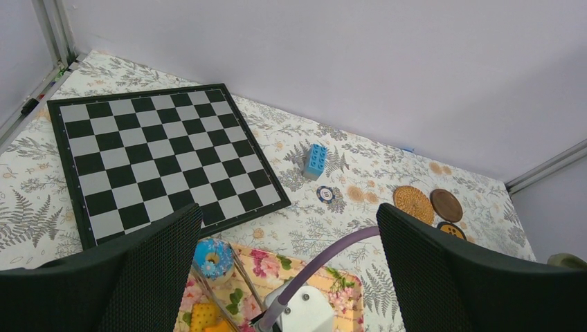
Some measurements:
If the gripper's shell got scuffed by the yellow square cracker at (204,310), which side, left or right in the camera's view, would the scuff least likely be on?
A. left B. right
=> B
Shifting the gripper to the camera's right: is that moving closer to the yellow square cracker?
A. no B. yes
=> A
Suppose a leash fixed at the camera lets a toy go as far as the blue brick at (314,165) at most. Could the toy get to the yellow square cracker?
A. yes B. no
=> A
